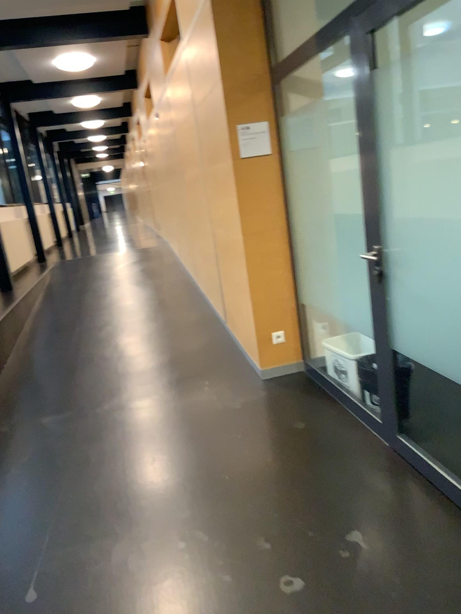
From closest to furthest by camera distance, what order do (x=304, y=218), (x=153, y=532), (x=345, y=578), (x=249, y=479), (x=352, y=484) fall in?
(x=345, y=578), (x=153, y=532), (x=352, y=484), (x=249, y=479), (x=304, y=218)

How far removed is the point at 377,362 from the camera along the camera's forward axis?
2541 millimetres

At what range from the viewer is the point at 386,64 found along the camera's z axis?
128 inches

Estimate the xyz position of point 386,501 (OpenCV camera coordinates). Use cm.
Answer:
(67, 86, 218)

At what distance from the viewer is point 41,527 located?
7.66 feet

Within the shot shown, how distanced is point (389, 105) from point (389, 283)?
2.50 ft

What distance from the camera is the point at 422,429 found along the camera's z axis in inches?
106

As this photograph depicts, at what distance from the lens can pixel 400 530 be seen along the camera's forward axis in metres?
2.00

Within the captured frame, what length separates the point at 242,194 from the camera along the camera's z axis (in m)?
3.41

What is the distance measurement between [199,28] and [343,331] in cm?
228

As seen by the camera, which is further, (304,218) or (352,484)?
(304,218)

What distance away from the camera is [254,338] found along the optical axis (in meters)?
3.69

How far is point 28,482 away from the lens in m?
2.74

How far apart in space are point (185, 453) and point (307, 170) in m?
2.01

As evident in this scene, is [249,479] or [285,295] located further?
[285,295]

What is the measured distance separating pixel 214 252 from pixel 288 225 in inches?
46.9

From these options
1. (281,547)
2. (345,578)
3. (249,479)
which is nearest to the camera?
(345,578)

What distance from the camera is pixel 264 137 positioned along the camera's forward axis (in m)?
3.37

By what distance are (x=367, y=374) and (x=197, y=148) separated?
259 cm

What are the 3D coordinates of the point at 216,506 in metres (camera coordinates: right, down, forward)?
(-0.06, 0.93, 2.30)

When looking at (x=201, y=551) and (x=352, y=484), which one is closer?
(x=201, y=551)

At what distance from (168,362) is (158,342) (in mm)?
494

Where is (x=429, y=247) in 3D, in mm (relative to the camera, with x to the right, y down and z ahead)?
(770, -205, 1960)
